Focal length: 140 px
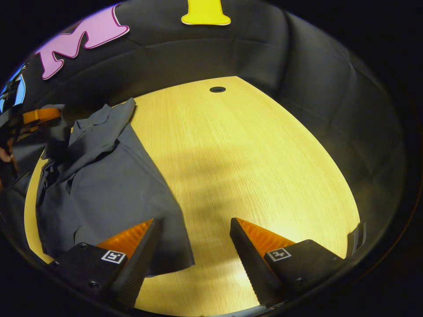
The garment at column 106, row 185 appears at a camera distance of 21.3 cm.
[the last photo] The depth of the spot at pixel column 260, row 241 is 9.0 cm.
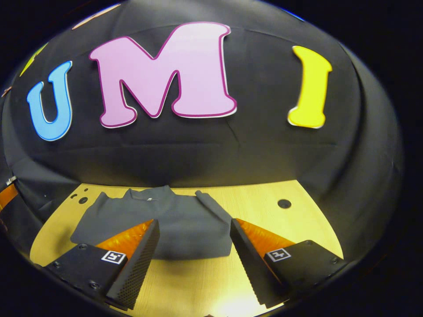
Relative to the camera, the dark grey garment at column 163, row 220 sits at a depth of 38.1 cm.
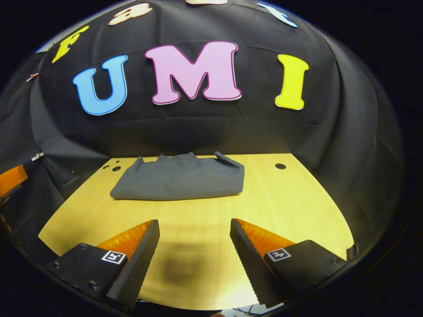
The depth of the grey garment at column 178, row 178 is 52.2 cm.
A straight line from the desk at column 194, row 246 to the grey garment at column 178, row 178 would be 30.2 cm long.
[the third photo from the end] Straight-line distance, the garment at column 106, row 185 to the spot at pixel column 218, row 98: 38.1 cm.
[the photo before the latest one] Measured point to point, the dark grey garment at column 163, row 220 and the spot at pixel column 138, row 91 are 41.9 cm apart.
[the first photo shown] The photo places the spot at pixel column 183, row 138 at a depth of 28.7 cm.
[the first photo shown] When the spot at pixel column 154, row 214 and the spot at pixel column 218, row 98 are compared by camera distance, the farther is the spot at pixel column 218, row 98.
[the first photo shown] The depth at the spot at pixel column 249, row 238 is 9.7 cm.
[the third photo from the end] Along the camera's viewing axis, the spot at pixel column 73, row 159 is 25.0 cm out.
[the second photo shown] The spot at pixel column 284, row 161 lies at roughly 47.3 cm from the camera.
